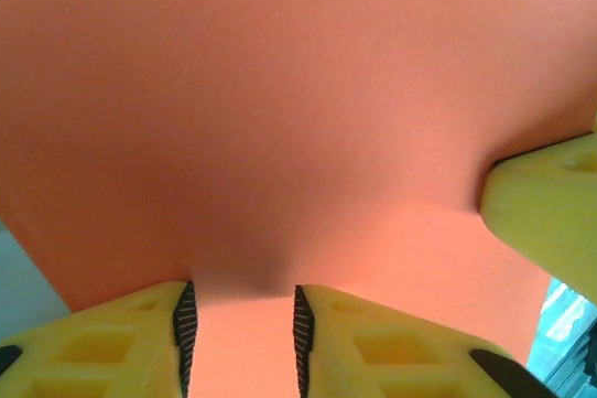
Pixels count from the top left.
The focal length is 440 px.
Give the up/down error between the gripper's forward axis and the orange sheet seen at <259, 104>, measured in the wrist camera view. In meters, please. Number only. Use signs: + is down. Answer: -0.044
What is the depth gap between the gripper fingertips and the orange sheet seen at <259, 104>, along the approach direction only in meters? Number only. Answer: 0.005
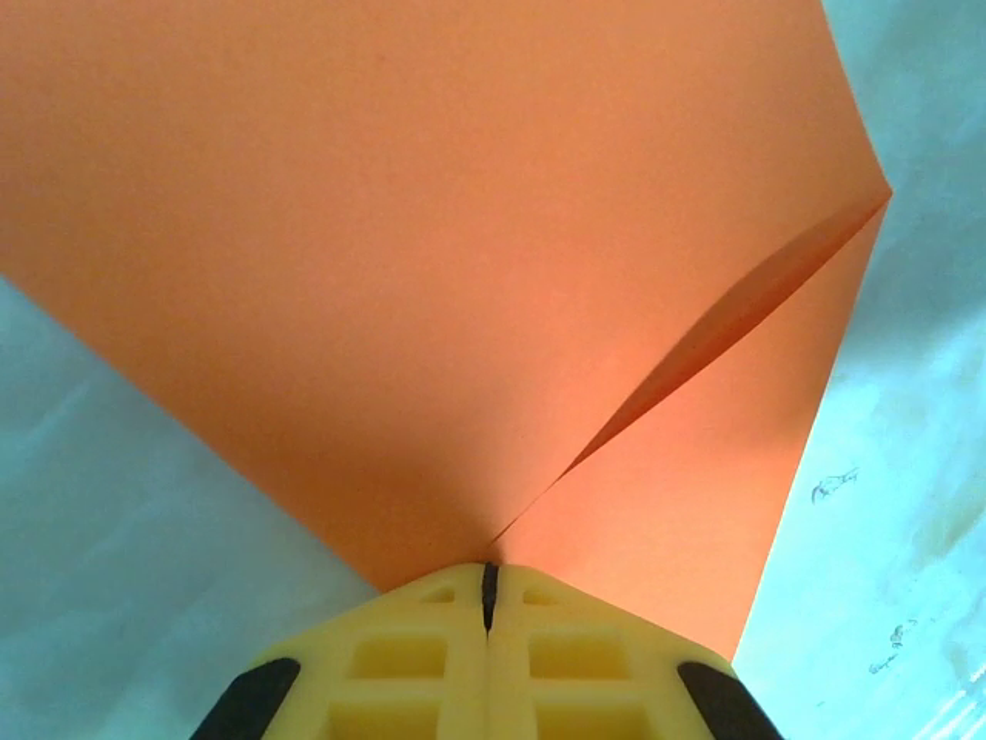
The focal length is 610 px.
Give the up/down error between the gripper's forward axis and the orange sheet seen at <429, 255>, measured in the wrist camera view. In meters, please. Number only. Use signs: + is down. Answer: -0.053
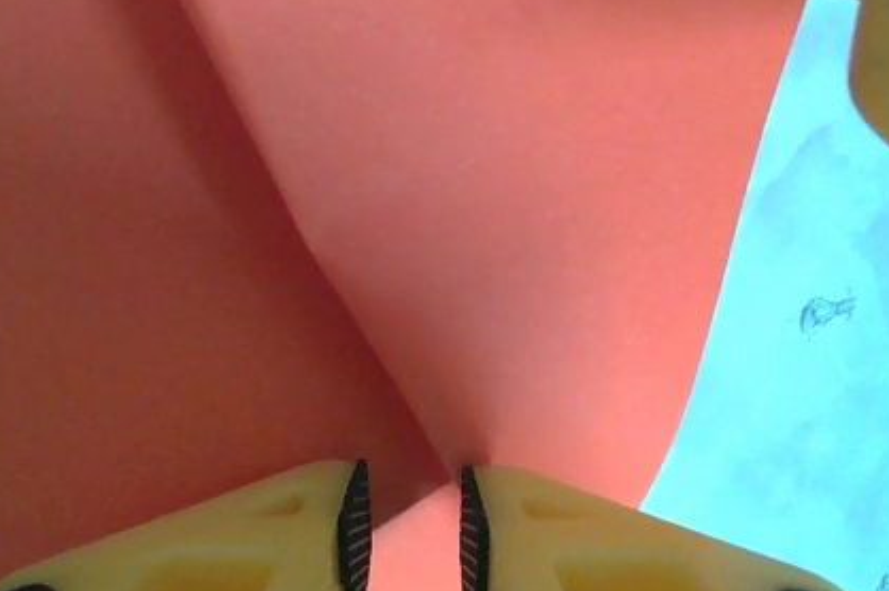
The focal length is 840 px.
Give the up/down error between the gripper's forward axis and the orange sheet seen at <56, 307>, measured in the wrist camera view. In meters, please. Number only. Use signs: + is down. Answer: -0.031
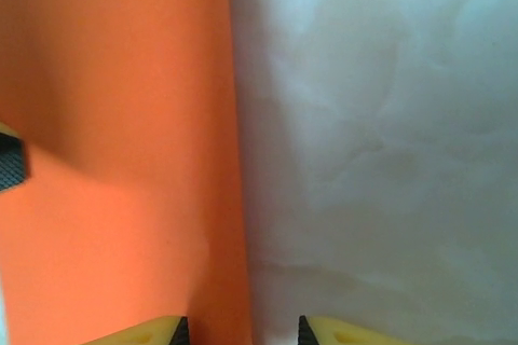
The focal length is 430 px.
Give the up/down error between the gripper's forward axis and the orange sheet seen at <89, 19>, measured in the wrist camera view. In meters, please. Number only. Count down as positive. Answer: -0.061
